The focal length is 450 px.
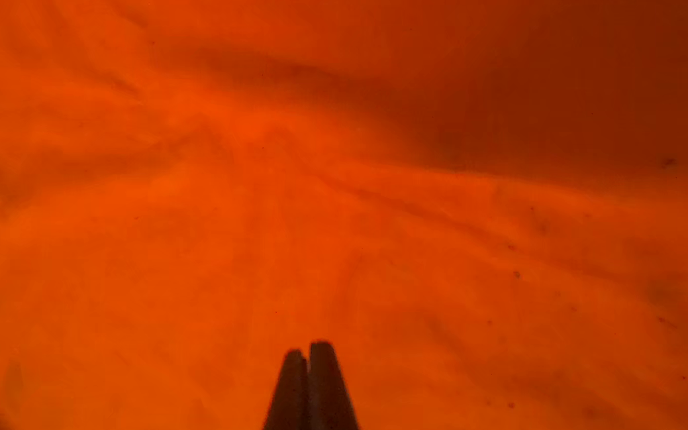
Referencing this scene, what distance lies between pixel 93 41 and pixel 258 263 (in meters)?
0.090

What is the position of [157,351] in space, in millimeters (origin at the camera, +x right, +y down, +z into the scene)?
(-71, 47, 172)

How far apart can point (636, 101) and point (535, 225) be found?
3.8 cm

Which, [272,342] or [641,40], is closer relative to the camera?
[641,40]

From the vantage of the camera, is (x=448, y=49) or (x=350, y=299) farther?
(x=350, y=299)

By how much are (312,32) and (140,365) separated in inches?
5.34

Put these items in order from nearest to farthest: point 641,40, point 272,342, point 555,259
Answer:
point 641,40
point 555,259
point 272,342

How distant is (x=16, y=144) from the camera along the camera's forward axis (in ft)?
0.513

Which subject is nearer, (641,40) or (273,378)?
(641,40)

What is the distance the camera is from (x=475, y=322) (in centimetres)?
14.1

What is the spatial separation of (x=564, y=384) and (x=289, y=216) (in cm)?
8.9

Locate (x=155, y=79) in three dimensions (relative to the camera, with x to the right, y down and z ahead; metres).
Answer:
(-0.062, -0.042, 0.136)

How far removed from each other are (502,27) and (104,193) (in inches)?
5.48

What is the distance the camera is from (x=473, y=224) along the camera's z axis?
13.2 cm

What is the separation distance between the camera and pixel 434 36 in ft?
0.385

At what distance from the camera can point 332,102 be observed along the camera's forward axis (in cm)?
12.8

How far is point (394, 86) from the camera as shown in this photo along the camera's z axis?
4.86 inches

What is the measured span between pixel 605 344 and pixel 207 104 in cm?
13.0

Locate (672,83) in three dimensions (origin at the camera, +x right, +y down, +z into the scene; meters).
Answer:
(0.078, -0.030, 0.112)

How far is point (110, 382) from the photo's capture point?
0.182 meters

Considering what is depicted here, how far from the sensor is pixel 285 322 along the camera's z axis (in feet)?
0.510

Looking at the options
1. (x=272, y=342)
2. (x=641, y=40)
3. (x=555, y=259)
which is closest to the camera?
(x=641, y=40)

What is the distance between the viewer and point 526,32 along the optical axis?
0.113 metres
